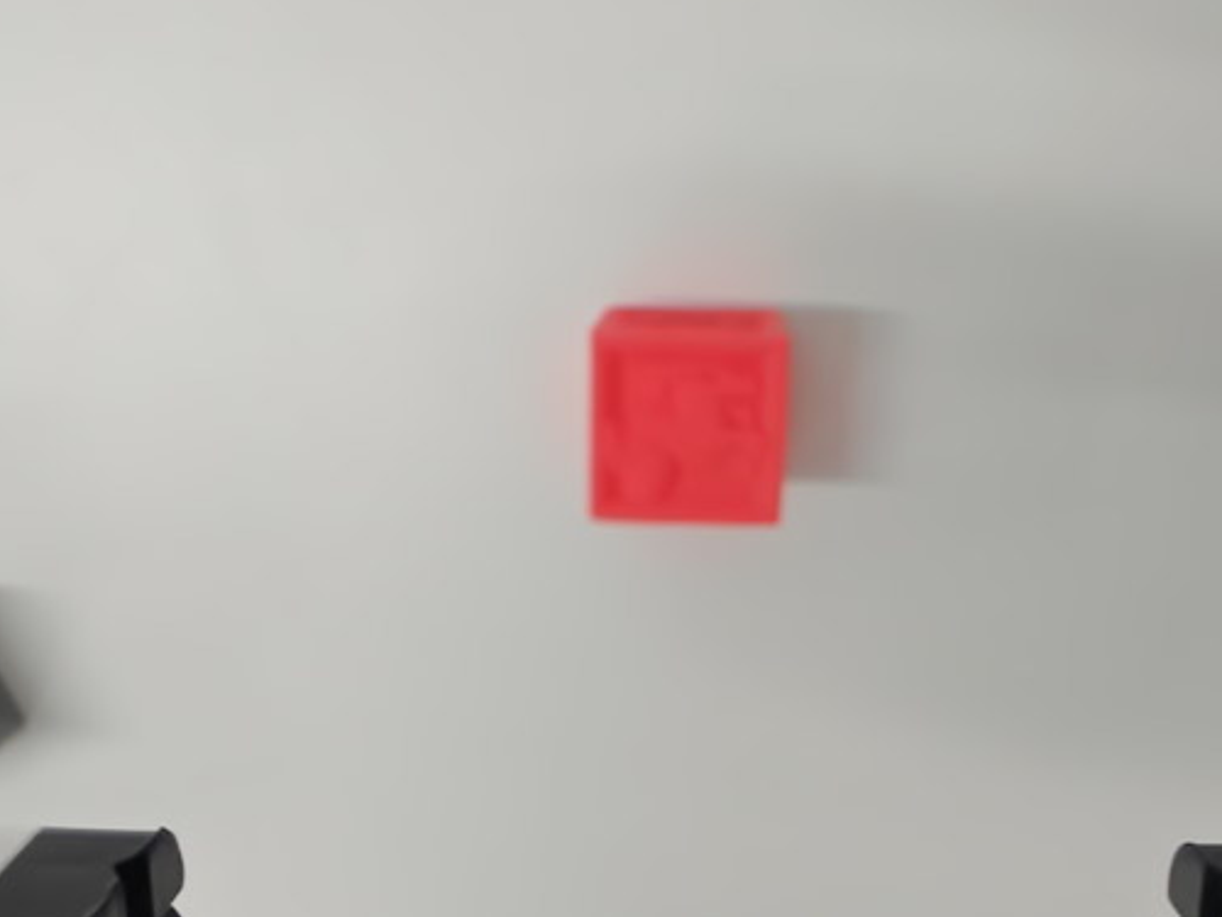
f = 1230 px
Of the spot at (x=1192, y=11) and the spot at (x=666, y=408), the spot at (x=666, y=408) is higher.
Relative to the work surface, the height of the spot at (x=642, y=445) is 51 mm.
